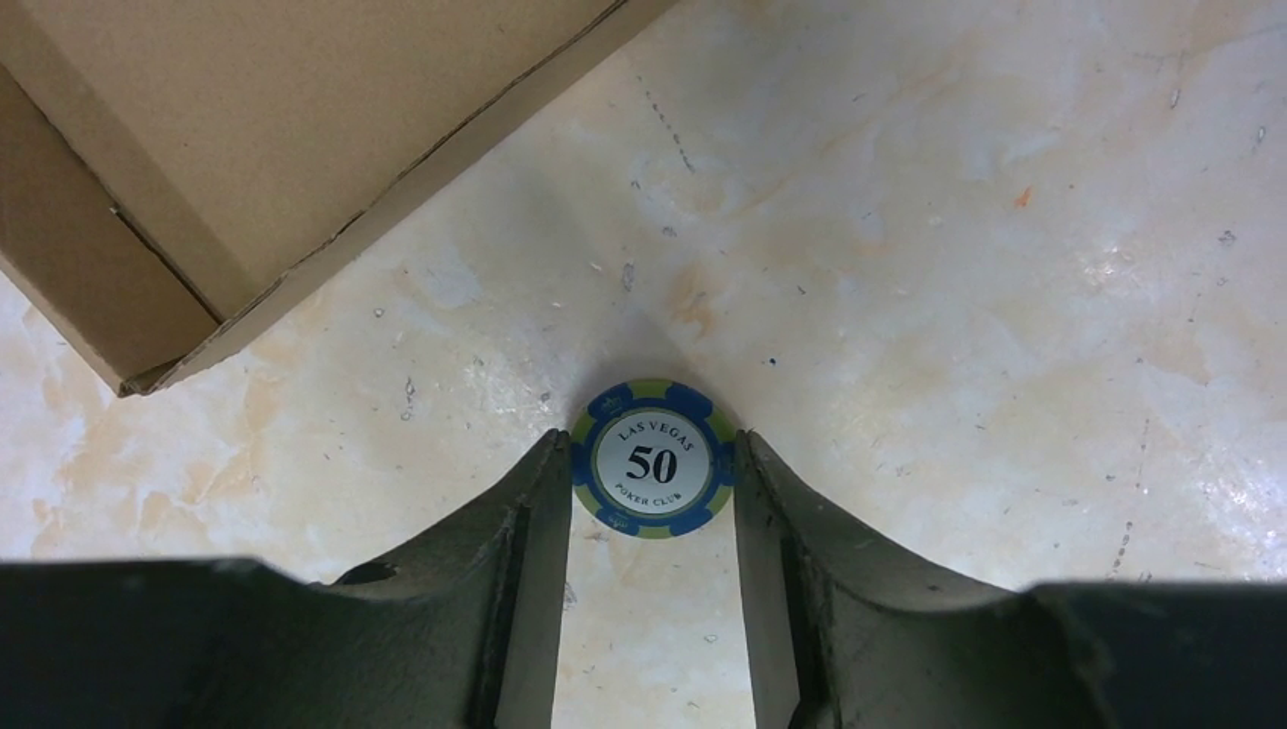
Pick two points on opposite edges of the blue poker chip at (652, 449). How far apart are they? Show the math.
Actual span ≈ 3.8 cm
Endpoints: (652, 380), (652, 538)
Span in the image = 538 - 380 = 158 px
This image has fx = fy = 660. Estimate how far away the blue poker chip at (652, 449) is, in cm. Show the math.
Depth = focal length × actual span / span in the image = 660 × 3.8 / 158 = 15.9 cm
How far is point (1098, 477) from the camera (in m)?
0.144
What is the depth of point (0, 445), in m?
0.178
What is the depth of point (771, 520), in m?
0.096
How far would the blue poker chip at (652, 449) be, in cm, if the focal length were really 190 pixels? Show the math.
Depth = focal length × actual span / span in the image = 190 × 3.8 / 158 = 4.6 cm
